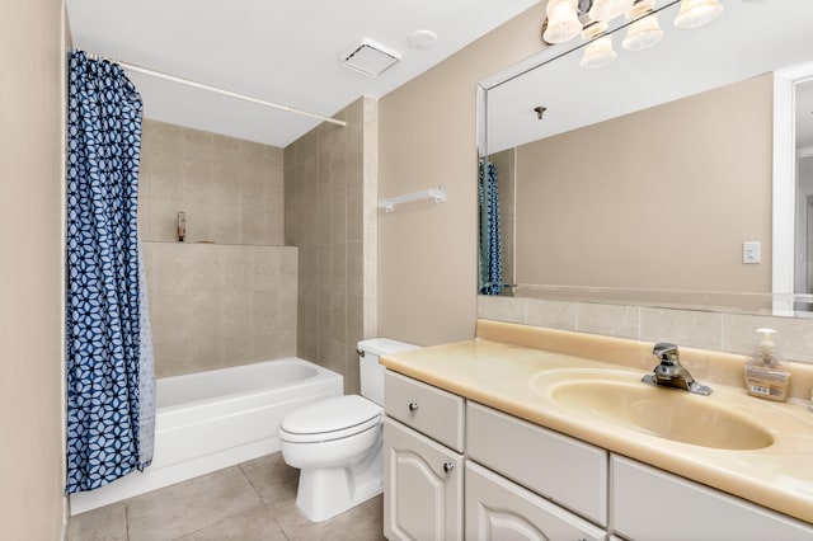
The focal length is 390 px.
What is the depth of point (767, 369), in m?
0.993
